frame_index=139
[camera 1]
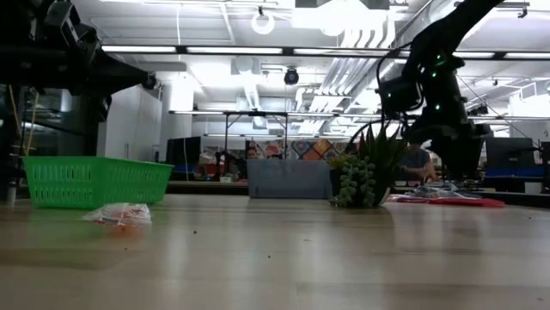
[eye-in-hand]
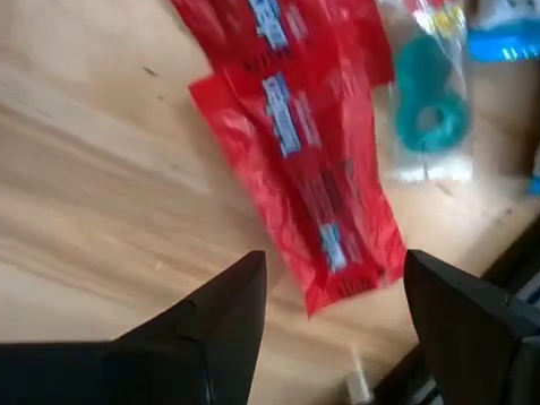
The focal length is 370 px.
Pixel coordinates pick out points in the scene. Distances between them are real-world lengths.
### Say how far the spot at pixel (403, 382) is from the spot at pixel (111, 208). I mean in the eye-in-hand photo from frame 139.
Approximately 6.5 inches.

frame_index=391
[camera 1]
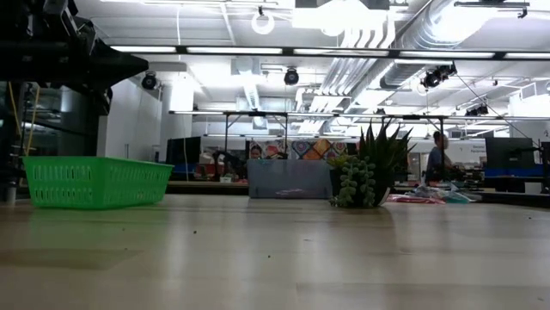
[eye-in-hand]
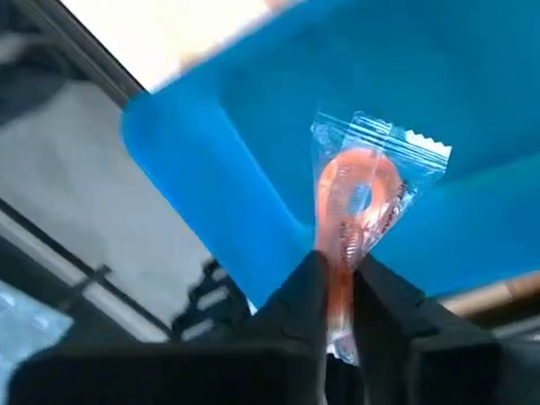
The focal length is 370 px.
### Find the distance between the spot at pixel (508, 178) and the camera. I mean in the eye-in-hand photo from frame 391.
Maybe 6.6 inches.

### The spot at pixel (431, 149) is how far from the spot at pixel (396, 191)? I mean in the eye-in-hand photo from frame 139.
It comes to 0.8 inches.

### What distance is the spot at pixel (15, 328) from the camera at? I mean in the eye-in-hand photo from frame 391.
I'd say 72.0 inches.

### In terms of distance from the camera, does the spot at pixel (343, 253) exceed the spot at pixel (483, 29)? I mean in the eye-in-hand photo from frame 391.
nope

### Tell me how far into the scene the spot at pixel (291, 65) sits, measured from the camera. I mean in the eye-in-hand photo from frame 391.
It's roughly 7.0 inches from the lens.

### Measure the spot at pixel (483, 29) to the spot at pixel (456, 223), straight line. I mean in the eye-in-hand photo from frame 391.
3.4 inches

